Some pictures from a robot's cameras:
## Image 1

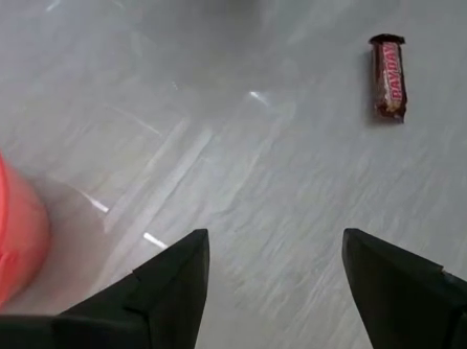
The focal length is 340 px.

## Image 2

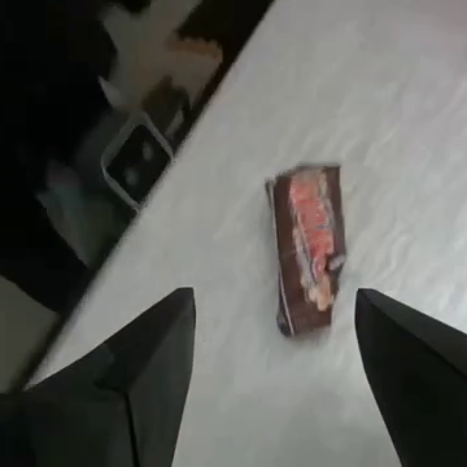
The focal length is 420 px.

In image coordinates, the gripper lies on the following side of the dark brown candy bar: left.
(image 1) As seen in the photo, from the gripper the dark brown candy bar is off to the right.
